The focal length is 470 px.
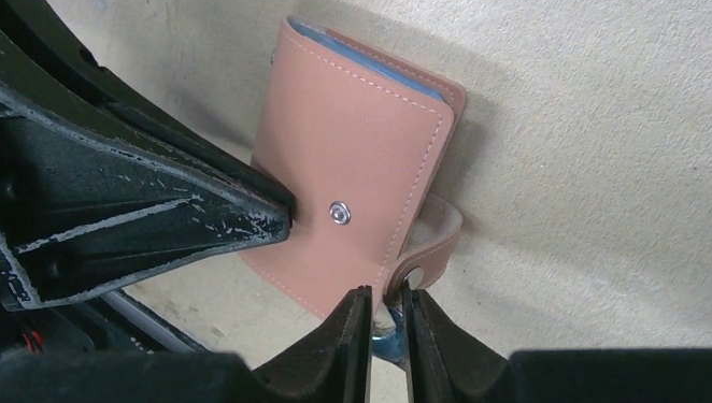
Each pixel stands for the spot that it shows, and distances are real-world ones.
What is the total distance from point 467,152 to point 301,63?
6.5 cm

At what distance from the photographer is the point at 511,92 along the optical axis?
0.494ft

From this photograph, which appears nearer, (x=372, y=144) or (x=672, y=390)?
(x=672, y=390)

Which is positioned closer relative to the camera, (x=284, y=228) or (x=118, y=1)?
(x=284, y=228)

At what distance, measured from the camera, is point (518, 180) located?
15.9 centimetres

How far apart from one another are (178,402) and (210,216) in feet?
0.44

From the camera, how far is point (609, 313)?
0.16 metres

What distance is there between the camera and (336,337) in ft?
0.32

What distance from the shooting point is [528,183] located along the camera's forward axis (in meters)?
0.16

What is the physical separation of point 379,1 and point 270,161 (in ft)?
0.23

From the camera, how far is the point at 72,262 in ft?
0.52

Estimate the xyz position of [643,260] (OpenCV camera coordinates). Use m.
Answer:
(0.095, 0.020, 0.147)

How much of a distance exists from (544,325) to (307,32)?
13.8 cm

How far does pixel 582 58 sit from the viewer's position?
5.39 inches

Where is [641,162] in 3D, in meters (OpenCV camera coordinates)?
(0.089, -0.012, 0.138)

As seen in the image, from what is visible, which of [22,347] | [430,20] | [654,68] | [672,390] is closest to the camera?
[672,390]

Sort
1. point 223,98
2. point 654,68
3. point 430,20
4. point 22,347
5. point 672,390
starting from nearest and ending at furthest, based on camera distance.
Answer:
1. point 672,390
2. point 654,68
3. point 430,20
4. point 223,98
5. point 22,347

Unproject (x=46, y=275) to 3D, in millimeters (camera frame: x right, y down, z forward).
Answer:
(-96, 23, 153)

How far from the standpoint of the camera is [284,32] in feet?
0.53

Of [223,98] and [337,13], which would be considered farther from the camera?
[223,98]

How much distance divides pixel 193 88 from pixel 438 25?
0.401ft

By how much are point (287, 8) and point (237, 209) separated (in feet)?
0.27

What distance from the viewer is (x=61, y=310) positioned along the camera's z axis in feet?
1.10
